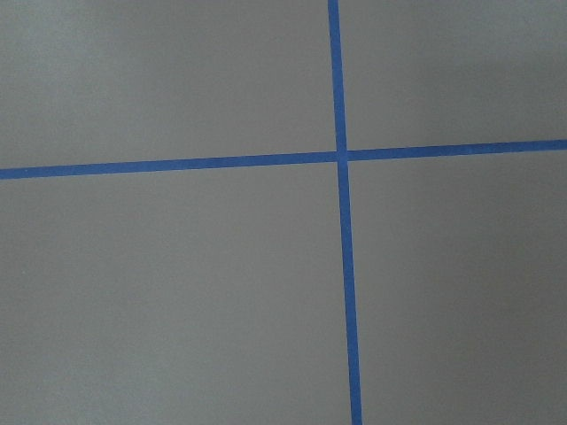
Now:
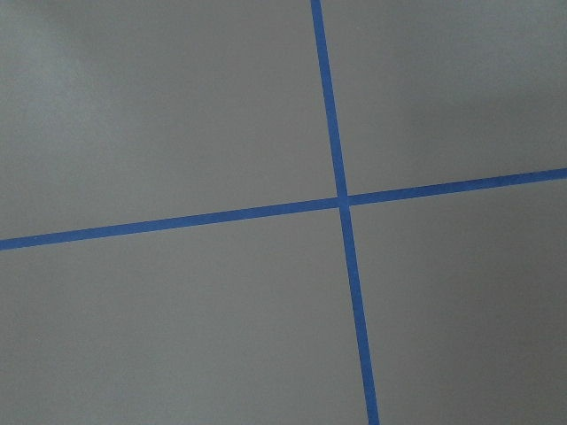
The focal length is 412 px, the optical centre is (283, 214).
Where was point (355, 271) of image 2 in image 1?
[348, 227]
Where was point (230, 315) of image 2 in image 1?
[220, 262]
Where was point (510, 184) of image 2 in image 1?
[512, 151]
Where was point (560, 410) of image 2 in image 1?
[538, 377]
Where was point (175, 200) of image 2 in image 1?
[171, 142]
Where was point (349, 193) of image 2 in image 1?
[349, 148]
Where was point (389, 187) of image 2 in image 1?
[389, 145]
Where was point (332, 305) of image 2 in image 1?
[322, 259]
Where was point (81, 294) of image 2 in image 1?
[69, 230]
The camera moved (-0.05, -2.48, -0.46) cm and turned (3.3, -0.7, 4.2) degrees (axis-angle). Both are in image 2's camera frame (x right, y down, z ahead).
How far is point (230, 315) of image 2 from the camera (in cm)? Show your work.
In image 1: (220, 262)
Lens distortion: small
Corrected for the turn = (220, 262) rotated by (-3.3, 0.7, -4.2) degrees = (229, 290)
Parallax in y = 290 - 315 = -25 px
Pixels from centre = 290 - 214 = 76 px
Depth = (focal length × move down - pixels from centre × move ahead) / parallax = (412 × (-2.48) - 76 × (-0.46)) / (-25) = (-1021.76 - (-34.96)) / (-25) = -986.8 / (-25) = 39.5 cm
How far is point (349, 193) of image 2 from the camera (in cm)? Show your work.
In image 1: (349, 148)
Lens distortion: small
Corrected for the turn = (349, 148) rotated by (-3.3, 0.7, -4.2) degrees = (350, 167)
Parallax in y = 167 - 193 = -26 px
Pixels from centre = 167 - 214 = -47 px
Depth = (focal length × move down - pixels from centre × move ahead) / parallax = (412 × (-2.48) - (-47) × (-0.46)) / (-26) = (-1021.76 - 21.62) / (-26) = -1043.38 / (-26) = 40.1 cm
